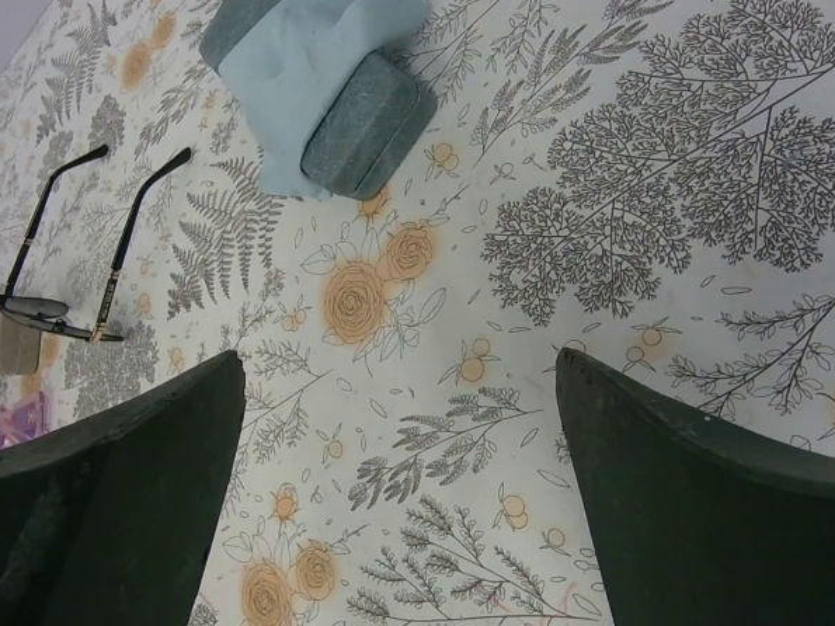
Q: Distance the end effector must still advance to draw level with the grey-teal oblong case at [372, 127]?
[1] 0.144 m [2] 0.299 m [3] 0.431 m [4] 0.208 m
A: 1
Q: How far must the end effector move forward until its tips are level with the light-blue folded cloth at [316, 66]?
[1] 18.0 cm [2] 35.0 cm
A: 1
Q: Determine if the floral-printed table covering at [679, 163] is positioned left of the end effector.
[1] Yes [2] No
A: 2
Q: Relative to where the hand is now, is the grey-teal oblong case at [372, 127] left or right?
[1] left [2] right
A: 1
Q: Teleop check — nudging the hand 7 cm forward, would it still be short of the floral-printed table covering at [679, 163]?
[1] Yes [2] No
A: 1
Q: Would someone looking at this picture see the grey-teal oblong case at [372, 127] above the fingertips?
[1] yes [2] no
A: 1
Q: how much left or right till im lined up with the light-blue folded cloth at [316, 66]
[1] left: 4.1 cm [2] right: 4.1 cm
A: 1
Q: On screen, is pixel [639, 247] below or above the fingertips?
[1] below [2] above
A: 2
